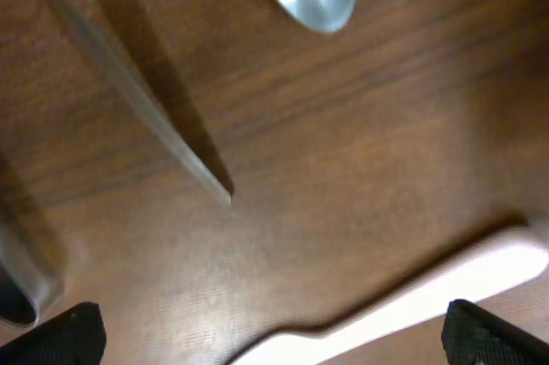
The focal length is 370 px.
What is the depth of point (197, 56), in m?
0.122
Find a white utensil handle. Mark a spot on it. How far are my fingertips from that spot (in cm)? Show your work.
Where the fingertips would meet: pixel (272, 320), depth ≈ 9.5 cm
White utensil handle: pixel (508, 258), depth ≈ 13.2 cm
Forward = object depth - fingertip depth = 13.2 - 9.5 = 3.7 cm
Right of the fingertips ≈ 8.6 cm
Down from the fingertips ≈ -0.9 cm
Distance = √(forward² + right² + down²) = √(3.7² + 8.6² + (-0.9)²) = 9.4 cm
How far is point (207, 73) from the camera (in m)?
0.124
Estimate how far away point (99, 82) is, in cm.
12.9
